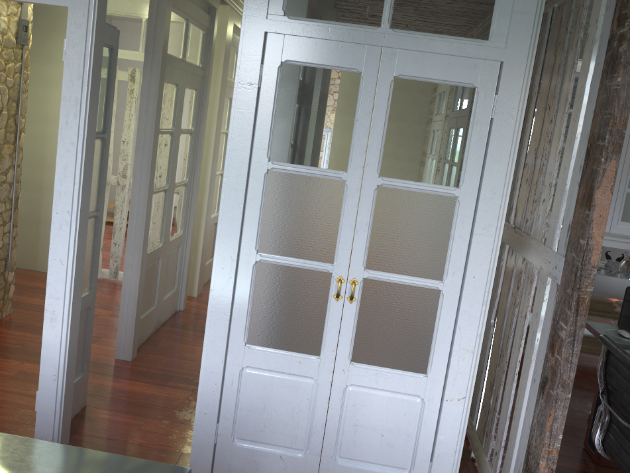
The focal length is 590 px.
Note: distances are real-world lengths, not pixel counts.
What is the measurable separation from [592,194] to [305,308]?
1323 mm

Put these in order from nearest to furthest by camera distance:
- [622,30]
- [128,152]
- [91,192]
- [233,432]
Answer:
[622,30]
[233,432]
[91,192]
[128,152]

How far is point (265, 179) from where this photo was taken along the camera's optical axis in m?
2.67

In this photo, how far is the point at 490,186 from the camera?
258 centimetres

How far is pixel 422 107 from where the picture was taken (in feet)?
8.43

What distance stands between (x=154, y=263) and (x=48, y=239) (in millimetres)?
1950

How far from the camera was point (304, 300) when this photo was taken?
2.77 meters

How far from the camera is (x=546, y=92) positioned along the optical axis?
10.2 feet

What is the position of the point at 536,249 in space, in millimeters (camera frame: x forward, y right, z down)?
(2907, 1086, 60)

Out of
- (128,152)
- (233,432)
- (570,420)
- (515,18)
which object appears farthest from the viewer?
(128,152)

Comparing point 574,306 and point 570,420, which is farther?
point 570,420

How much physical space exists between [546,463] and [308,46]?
2.03 m

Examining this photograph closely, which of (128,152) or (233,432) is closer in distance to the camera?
(233,432)

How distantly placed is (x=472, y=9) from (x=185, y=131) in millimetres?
2797

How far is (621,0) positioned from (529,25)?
0.34 m

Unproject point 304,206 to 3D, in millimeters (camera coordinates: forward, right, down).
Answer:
(2689, -49, -137)

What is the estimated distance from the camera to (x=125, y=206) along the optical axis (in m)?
5.71

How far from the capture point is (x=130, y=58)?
541 centimetres

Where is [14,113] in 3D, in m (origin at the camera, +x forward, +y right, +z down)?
(4.27, -2.23, -0.91)

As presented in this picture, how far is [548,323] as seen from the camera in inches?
103

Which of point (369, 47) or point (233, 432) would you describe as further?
point (233, 432)

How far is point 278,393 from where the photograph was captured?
2853 mm

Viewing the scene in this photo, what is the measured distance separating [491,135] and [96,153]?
2019 mm
